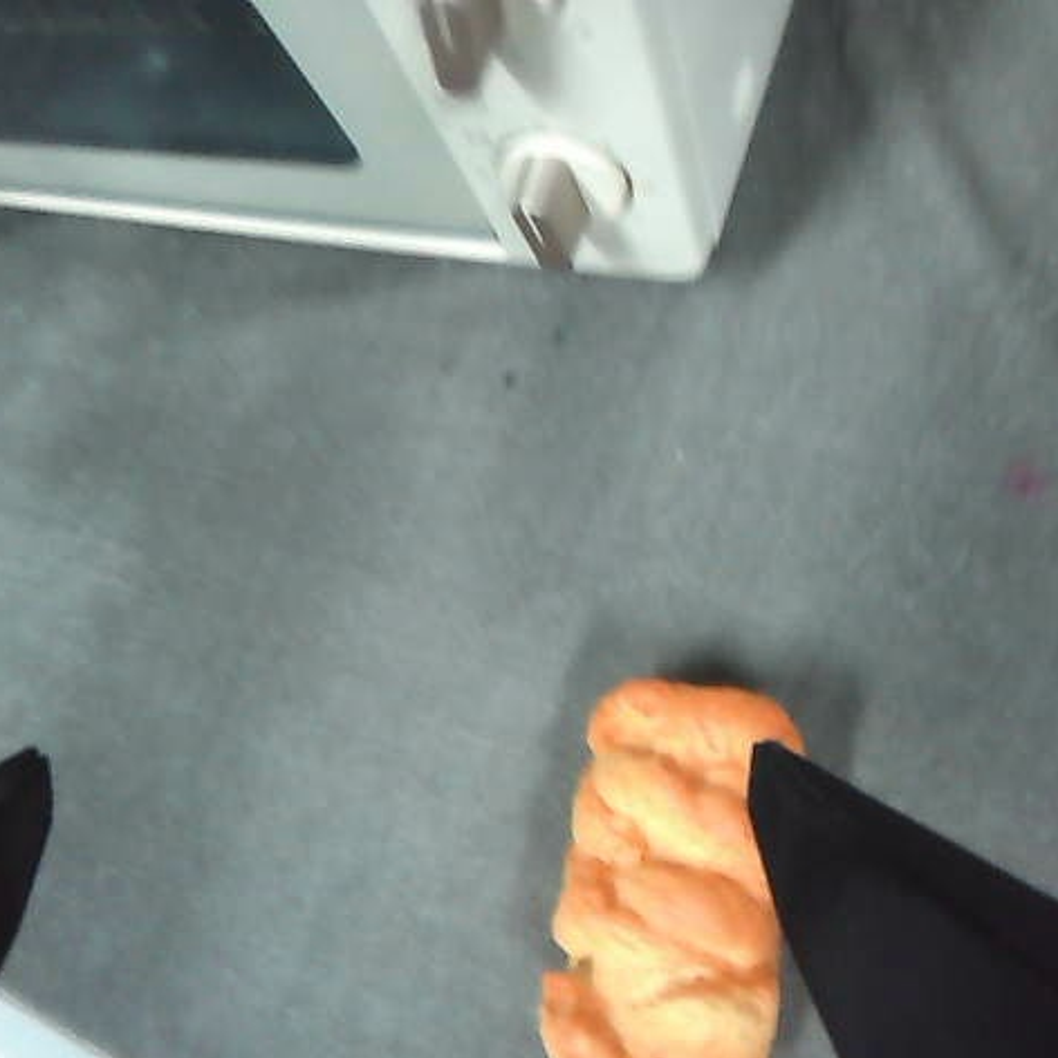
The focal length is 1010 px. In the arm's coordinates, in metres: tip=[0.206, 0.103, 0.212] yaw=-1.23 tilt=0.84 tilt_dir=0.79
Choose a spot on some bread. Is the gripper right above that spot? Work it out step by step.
Bread: at (666, 931)
Spot straight below the gripper: (663, 855)
Gap right in the picture ≈ -0.001 m
Gap up in the picture ≈ -0.018 m
Picture right, in the arm's axes = (cos(yaw), sin(yaw)) = (cos(-1.23), sin(-1.23)) = (0.334, -0.942)
Picture up, in the arm's axes = (-sin(yaw), cos(yaw)) = (0.942, 0.334)
Move = gap right * picture right + gap up * picture up = -0.001 * (0.334, -0.942) + (-0.018) * (0.942, 0.334) = (-0.017, -0.005) m
Goal = tip + move = (0.206, 0.103) + (-0.017, -0.005) = (0.189, 0.098) m
Distance to move = sqrt((-0.017)^2 + (-0.005)^2) = 0.018 m
Lined up (within 0.02 m)? 0.018 < 0.02, so yes
